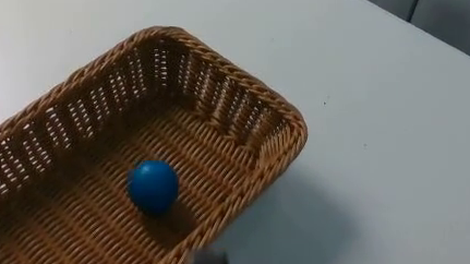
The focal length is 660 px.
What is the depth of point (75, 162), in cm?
60.2
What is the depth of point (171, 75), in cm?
65.2
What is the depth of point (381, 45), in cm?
73.6
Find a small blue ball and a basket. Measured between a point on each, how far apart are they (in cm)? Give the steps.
Small blue ball: pixel (154, 183), depth ≈ 54.1 cm
Basket: pixel (27, 216), depth ≈ 56.3 cm
Offset across the image ≈ 11.2 cm
Depth offset = 56.3 - 54.1 = 2.2 cm
Distance = √(offset across the image² + depth offset²) = √(11.2² + 2.2²) = 11.4 cm
